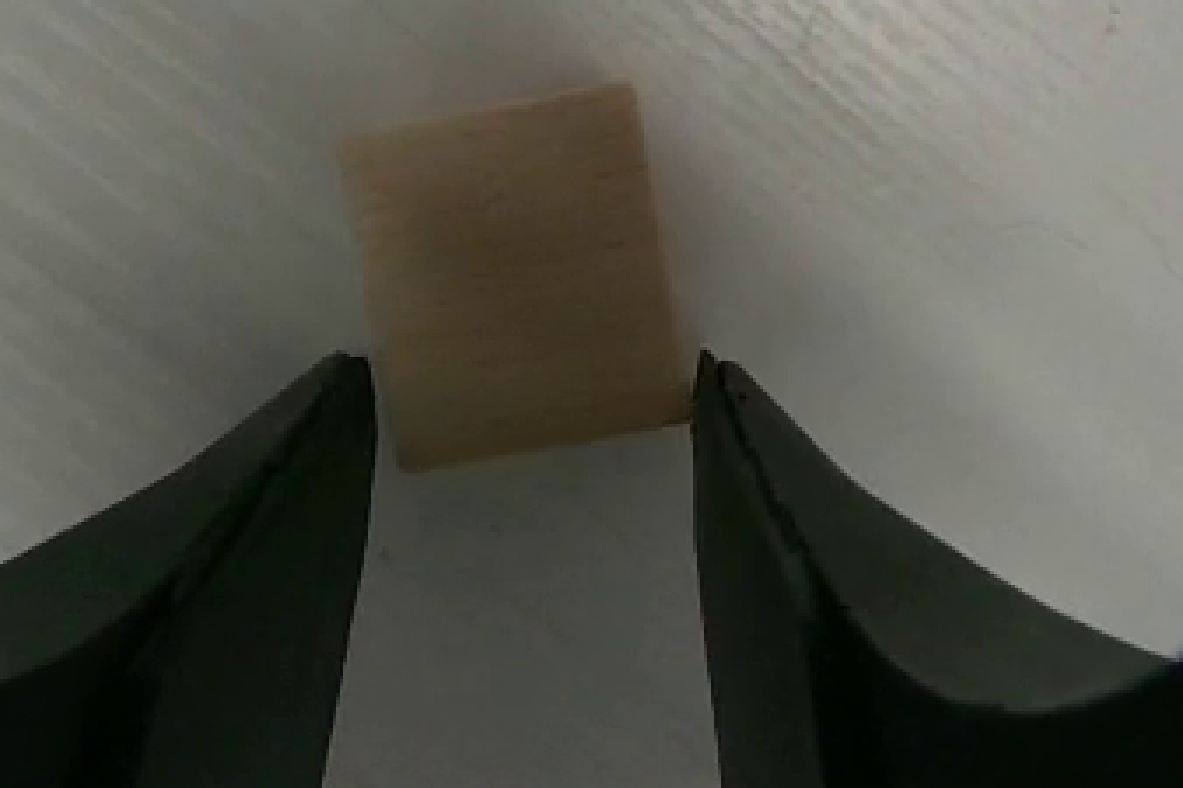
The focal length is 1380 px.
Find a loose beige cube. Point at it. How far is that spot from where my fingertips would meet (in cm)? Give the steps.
Where the fingertips would meet: at (530, 391), depth ≈ 14.9 cm
Loose beige cube: at (512, 267), depth ≈ 14.6 cm
Forward = object depth − fingertip depth = 14.6 − 14.9 = -0.3 cm
Right of the fingertips ≈ -0.2 cm
Down from the fingertips ≈ -1.3 cm
Total distance = √(forward² + right² + down²) = √((-0.3)² + (-0.2)² + (-1.3)²) = 1.3 cm
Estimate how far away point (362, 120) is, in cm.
14.7
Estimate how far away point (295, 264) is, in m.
0.150
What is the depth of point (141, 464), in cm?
15.4
